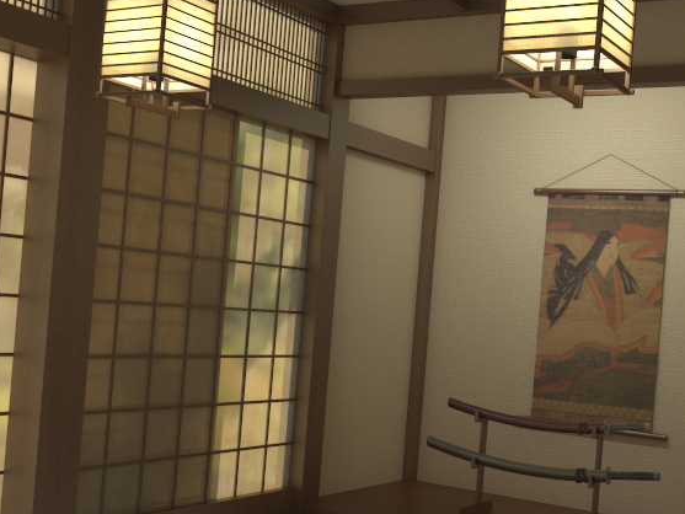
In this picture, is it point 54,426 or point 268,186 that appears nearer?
point 54,426

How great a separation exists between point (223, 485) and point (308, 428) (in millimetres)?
699

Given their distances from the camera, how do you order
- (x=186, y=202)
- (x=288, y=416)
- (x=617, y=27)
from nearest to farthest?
(x=617, y=27) < (x=186, y=202) < (x=288, y=416)

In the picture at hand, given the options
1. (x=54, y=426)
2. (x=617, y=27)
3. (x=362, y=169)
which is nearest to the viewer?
(x=617, y=27)

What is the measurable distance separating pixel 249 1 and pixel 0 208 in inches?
74.8

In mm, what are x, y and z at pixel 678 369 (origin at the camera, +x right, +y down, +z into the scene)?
(2001, 673, 6555)

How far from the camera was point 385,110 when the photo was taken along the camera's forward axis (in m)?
6.93

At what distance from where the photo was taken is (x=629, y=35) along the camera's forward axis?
2.40m

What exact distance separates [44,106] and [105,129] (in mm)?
277

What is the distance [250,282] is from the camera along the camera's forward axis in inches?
229

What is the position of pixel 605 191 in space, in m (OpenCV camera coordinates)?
(1.63, -0.41, 6.83)

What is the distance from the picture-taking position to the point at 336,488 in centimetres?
664

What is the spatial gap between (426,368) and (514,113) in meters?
1.80

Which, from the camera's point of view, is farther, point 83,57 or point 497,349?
point 497,349

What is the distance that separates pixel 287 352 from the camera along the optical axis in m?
6.15

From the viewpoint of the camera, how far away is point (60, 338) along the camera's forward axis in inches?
178

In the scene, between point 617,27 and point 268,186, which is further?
point 268,186

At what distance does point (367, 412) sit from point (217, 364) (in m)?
1.61

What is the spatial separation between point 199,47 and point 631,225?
4363mm

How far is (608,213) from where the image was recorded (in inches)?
269

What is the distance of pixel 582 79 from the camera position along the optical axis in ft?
18.2

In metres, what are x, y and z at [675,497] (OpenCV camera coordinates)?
(1.98, 1.43, 6.50)

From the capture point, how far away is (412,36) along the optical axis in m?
6.11
